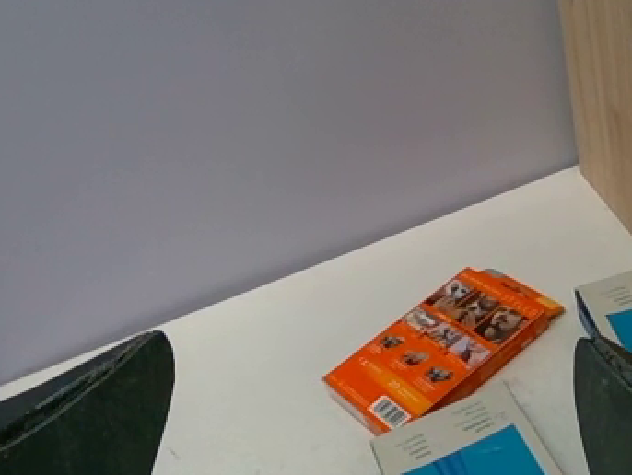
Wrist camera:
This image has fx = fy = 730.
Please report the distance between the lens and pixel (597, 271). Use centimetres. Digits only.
63.9
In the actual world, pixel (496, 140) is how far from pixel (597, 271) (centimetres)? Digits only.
18.7
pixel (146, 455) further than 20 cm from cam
no
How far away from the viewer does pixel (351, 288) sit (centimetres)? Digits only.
73.5
